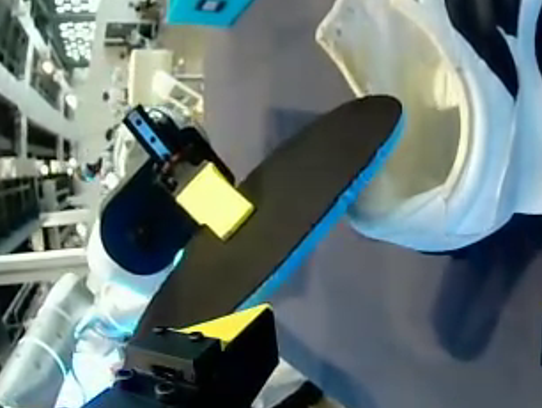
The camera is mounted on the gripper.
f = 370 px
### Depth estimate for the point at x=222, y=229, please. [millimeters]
That's 177mm.

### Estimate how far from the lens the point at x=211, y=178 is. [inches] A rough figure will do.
Depth: 8in.

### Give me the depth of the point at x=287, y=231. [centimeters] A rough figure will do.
14cm, roughly.

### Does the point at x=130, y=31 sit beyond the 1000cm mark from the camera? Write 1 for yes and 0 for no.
0

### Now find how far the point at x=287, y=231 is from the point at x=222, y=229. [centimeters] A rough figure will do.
They're about 5cm apart.

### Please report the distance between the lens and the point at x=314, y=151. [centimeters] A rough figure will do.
Somewhere near 18cm.

